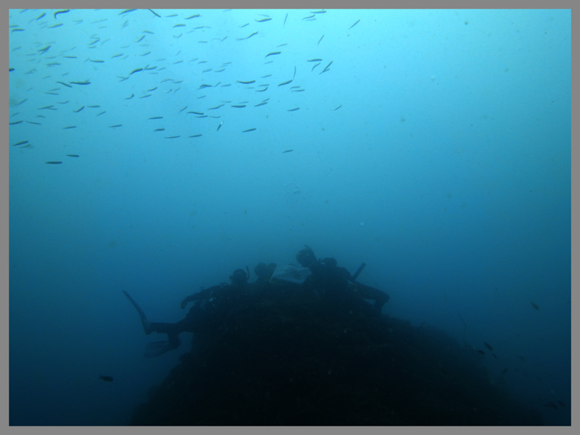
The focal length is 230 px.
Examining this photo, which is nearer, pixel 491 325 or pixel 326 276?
pixel 326 276

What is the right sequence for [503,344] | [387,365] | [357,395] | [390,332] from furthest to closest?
[503,344] > [390,332] > [387,365] > [357,395]

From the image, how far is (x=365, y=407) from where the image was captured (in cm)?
371

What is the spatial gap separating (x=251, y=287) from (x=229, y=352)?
192 centimetres

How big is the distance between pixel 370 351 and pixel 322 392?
1.32 m

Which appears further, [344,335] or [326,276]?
[326,276]

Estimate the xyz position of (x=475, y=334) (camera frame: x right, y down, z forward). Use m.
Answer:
(18.87, 11.88, 22.97)

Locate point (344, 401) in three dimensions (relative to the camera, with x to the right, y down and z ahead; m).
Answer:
(0.92, 3.10, 3.82)

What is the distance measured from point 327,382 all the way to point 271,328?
1569 mm

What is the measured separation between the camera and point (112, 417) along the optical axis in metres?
14.1

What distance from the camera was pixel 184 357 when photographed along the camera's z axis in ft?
20.8

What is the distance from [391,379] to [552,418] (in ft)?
31.9

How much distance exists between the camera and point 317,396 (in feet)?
12.9

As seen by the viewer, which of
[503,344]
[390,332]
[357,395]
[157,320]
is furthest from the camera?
[157,320]

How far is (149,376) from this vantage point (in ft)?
64.8

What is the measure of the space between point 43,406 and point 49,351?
22.0m

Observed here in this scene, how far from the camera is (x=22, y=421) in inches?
591

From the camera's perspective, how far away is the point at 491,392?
19.0 ft

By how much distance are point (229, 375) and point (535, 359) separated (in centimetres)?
2844

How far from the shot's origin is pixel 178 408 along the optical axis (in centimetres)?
454

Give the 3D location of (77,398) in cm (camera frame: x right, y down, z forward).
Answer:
(-1783, 1521, 1903)

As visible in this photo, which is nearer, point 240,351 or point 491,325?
point 240,351

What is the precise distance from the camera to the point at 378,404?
12.4 feet
